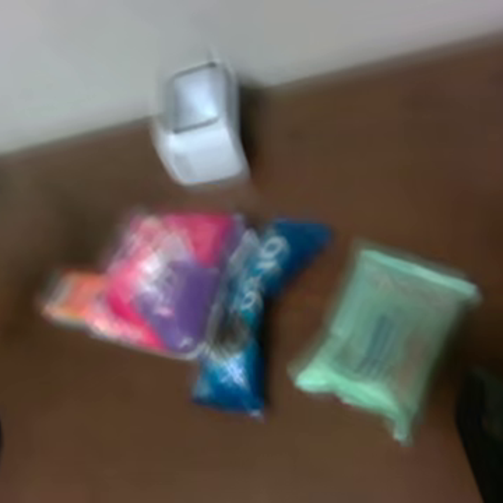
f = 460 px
Does the green pack lie within pixel columns width / 2 to width? yes
To slide the green pack away from the centre of the photo, which side of it should you push on, right or left? left
